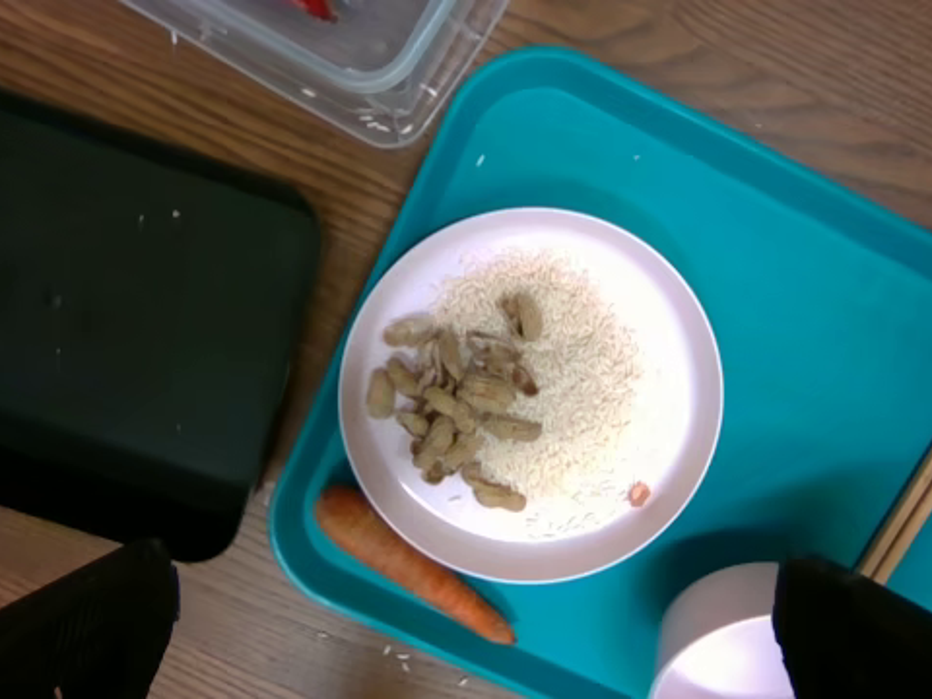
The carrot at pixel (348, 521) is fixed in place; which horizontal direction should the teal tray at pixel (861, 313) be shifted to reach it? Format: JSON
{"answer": "left"}
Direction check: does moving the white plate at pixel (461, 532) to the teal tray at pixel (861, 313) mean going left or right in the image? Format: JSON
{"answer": "right"}
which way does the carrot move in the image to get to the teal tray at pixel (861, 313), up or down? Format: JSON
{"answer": "up"}
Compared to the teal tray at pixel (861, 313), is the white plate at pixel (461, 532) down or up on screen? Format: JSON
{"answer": "down"}
